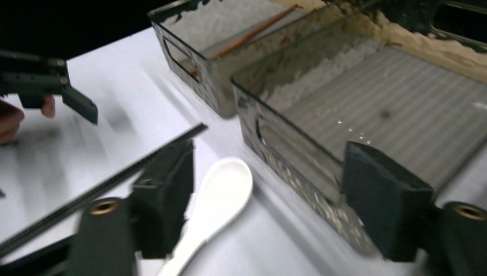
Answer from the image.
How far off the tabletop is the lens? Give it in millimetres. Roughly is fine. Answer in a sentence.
The camera is 194 mm above the tabletop.
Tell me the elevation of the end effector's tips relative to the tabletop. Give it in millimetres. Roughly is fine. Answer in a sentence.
The fingertips are 104 mm off the tabletop.
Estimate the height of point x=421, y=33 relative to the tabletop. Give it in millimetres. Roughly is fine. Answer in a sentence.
Measured up from the tabletop, point x=421, y=33 is at 21 mm.
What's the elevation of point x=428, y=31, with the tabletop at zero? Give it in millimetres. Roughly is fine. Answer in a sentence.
Measured up from the tabletop, point x=428, y=31 is at 25 mm.
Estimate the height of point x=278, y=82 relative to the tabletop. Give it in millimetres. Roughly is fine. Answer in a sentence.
Measured up from the tabletop, point x=278, y=82 is at 40 mm.
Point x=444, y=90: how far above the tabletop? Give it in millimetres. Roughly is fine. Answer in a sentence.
Point x=444, y=90 is 0 mm above the tabletop.
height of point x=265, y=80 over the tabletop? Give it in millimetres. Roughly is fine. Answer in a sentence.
Measured up from the tabletop, point x=265, y=80 is at 52 mm.
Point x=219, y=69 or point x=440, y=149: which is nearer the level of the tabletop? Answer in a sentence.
The one that's lower is point x=440, y=149.
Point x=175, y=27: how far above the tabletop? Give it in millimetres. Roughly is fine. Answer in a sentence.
Point x=175, y=27 is 47 mm above the tabletop.
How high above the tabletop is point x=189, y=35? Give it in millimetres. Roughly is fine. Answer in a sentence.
Relative to the tabletop, the height of point x=189, y=35 is 30 mm.
